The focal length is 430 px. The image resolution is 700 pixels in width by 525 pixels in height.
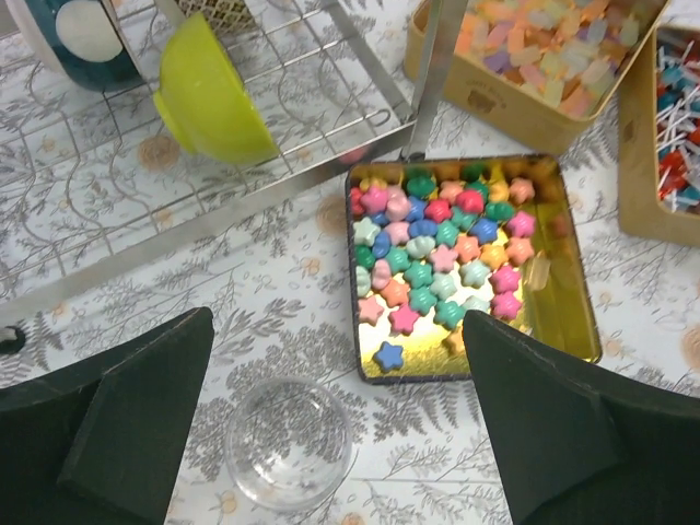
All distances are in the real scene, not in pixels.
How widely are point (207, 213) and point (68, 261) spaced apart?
0.164 metres

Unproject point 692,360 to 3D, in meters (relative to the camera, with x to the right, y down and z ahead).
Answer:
(0.288, 0.077, 0.347)

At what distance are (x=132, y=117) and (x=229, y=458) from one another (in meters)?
0.326

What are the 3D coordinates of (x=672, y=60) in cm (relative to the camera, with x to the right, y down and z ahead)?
(31.0, -19.3, 39.8)

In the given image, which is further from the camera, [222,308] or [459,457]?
[222,308]

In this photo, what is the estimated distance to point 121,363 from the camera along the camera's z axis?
93mm

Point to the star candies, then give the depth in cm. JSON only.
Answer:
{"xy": [438, 258], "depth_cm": 35.2}

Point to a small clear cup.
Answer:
(290, 444)

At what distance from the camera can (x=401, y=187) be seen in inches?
14.91

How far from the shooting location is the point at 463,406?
337 mm

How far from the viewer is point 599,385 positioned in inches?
3.25

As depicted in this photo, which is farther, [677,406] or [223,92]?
[223,92]

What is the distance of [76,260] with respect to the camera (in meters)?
0.372

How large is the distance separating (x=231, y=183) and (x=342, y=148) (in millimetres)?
109

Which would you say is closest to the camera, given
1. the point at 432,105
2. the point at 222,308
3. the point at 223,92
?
the point at 223,92

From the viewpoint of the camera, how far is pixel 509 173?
0.368m

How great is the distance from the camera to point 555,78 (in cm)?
40.5

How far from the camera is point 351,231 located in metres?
0.327

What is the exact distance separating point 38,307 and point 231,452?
0.579 ft
